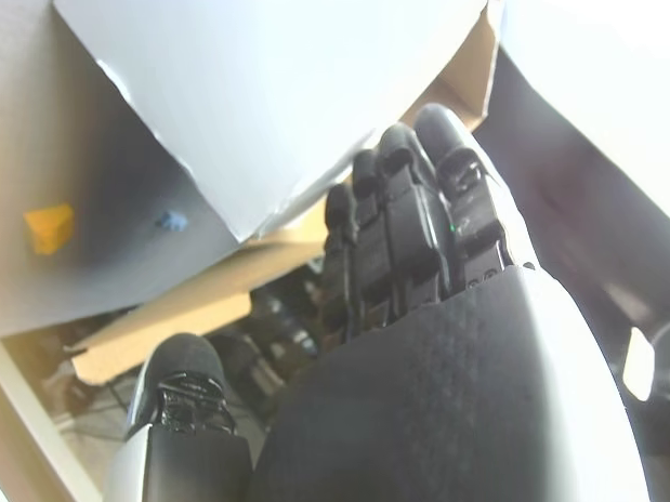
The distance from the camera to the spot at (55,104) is 23.5 centimetres.
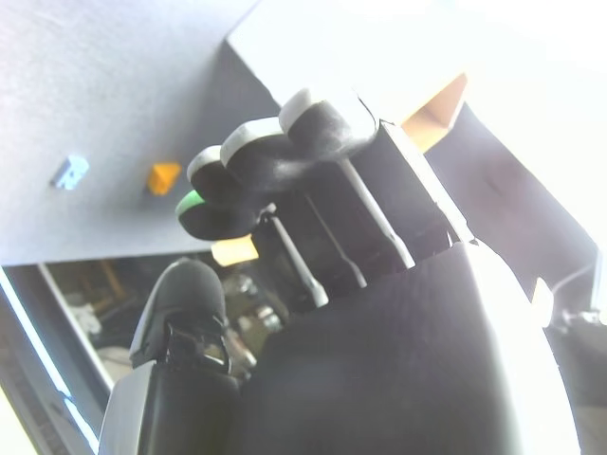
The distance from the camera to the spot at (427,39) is 23.1 centimetres.
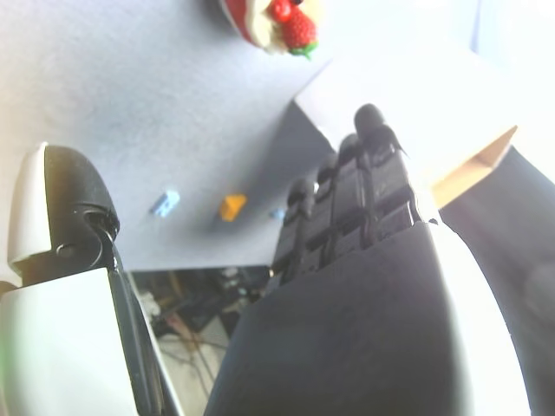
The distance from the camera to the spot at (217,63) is 23.9 centimetres.
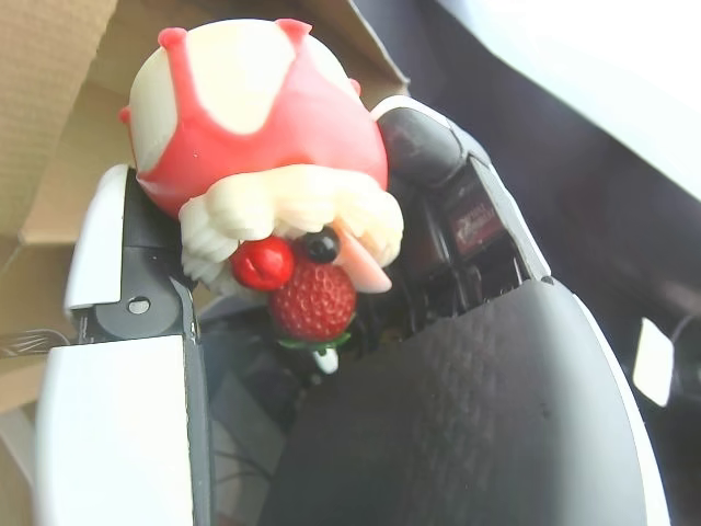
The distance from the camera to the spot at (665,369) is 30.4 centimetres.
